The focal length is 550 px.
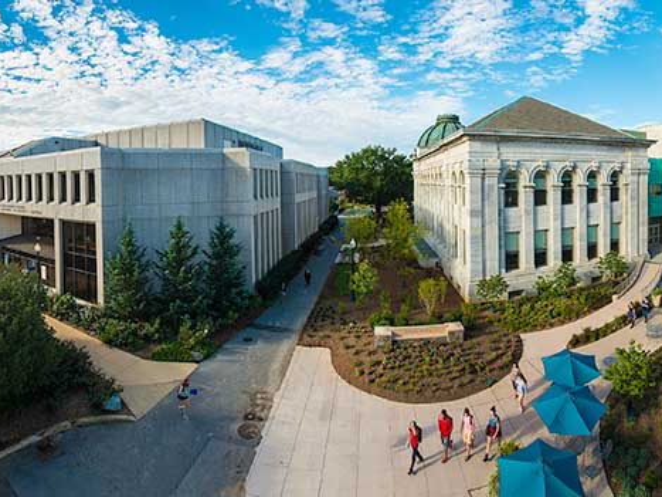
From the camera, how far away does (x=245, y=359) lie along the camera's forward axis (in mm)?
24522

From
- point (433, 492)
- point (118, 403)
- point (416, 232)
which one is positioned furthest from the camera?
point (416, 232)

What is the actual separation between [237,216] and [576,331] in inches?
751

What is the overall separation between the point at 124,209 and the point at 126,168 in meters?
2.23

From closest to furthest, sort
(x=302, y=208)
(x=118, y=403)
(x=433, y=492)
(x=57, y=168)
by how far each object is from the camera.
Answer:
(x=433, y=492)
(x=118, y=403)
(x=57, y=168)
(x=302, y=208)

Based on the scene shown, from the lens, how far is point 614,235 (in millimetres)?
36812

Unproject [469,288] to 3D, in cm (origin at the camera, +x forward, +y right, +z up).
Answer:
(3252, 823, -239)

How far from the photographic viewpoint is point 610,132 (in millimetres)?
35556

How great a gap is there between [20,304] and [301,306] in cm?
1784

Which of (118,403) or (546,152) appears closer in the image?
(118,403)

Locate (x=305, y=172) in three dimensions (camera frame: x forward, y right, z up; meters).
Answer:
(54.52, -2.54, 7.54)

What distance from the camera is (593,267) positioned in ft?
116

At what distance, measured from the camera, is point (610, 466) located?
15.8m

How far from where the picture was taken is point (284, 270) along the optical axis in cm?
3801

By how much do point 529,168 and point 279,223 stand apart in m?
19.0

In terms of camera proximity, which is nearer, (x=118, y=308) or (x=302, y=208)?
(x=118, y=308)

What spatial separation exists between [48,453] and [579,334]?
22.6 meters

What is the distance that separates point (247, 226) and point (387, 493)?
20248 mm

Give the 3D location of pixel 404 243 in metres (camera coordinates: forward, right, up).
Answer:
(38.57, 5.18, 0.35)

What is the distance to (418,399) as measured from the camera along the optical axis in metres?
20.0

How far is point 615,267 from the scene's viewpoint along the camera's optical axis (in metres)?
33.6

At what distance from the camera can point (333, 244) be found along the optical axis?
6203cm

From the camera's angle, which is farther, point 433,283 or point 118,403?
point 433,283
